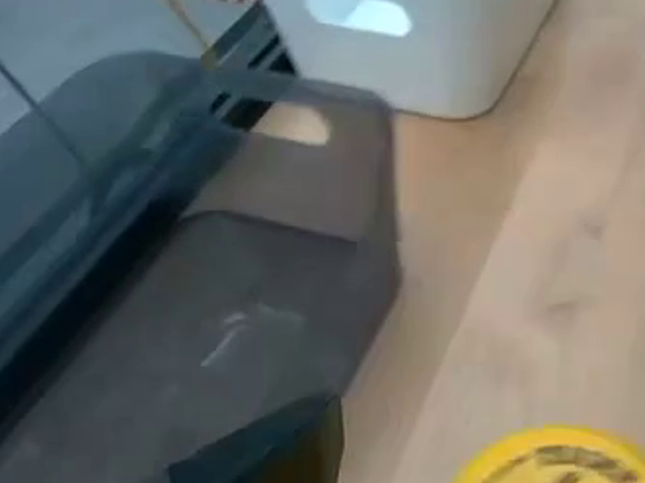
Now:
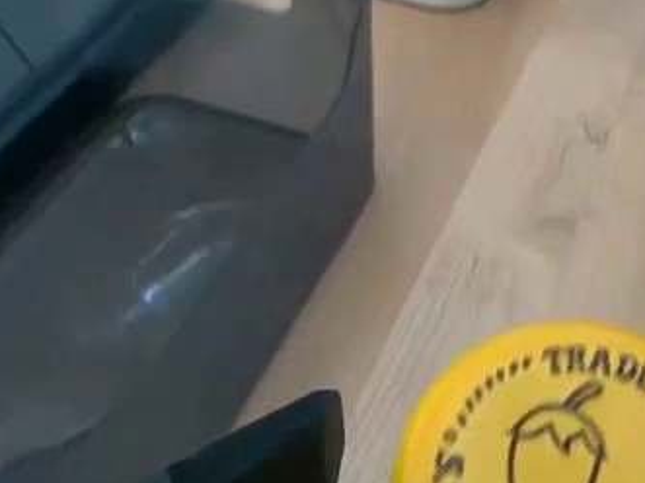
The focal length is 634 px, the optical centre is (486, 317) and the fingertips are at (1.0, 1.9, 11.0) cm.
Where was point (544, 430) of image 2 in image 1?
out of view
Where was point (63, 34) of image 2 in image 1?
[137, 169]
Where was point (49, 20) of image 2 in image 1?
[126, 160]
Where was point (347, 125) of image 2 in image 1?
[379, 242]
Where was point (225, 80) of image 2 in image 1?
[271, 198]
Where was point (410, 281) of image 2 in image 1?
[434, 369]
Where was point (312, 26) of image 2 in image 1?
[348, 158]
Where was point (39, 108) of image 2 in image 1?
[121, 227]
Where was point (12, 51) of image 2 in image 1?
[98, 188]
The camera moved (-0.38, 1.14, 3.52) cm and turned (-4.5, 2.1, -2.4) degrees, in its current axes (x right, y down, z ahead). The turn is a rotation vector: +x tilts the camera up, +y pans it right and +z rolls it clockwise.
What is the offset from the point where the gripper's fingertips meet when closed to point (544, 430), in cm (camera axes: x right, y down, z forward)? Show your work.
Same point in image 1: out of view, so can't triangulate
Depth by eye ≈ 8.1 cm
Right of the camera = (x − centre x) × depth ÷ focal length = (544 − 486) × 8.1 ÷ 634 = 0.7 cm
Down from the camera = (y − centre y) × depth ÷ focal length = (430 − 317) × 8.1 ÷ 634 = 1.4 cm
From the fingertips = (right, down, depth) − fingertips = (0.7, 1.4, 8.1) − (1.0, 1.9, 11.0) = (-0.3, -0.5, -2.9) cm
Between the fingers? maybe
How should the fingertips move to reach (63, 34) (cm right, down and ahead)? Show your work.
Same point in image 1: (137, 169)
Lens distortion: small
With the camera's turn undone = (137, 169) rotated by (4.5, -2.1, 2.4) degrees = (105, 96)
Parallax in y = 96 − 34 = 62 px
Pixels from centre = 96 − 317 = -221 px
Depth = (focal length × move down − pixels from centre × move ahead) ÷ parallax = (634 × 1.14 − (-221) × 3.52) ÷ 62 = (722.76 − (-777.92)) ÷ 62 = 1500.68 ÷ 62 = 24.2 cm
Right of the camera ≈ -16.4 cm
Down from the camera ≈ -11.0 cm
From the fingertips = (right, down, depth) − fingertips = (-16.4, -11.0, 24.2) − (1.0, 1.9, 11.0) = (-17.4, -12.9, 13.2) cm
Between the fingers? no
